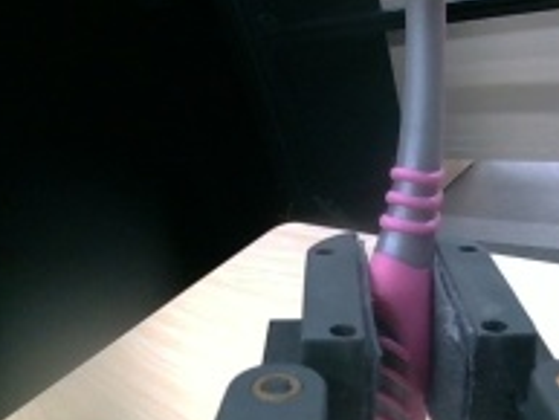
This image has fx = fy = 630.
pixel (493, 294) → the toothbrush at (415, 175) length:
21 millimeters
distance between pixel (178, 343) and pixel (473, 314):
529 millimeters
distant one of pixel (244, 50), the toothbrush at (415, 175):
pixel (244, 50)
